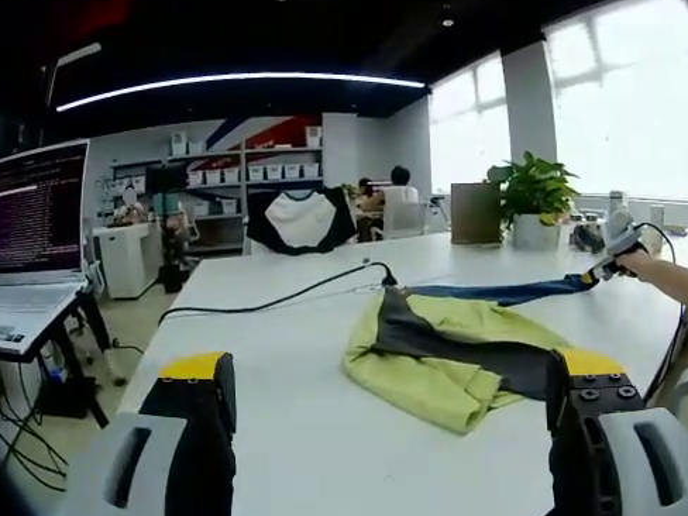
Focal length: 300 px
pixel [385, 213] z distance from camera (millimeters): 2988
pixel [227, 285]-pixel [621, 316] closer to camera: pixel [621, 316]
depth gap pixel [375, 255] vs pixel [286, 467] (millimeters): 844
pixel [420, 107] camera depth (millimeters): 4405
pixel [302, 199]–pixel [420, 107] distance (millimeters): 4073
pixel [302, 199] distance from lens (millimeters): 1332
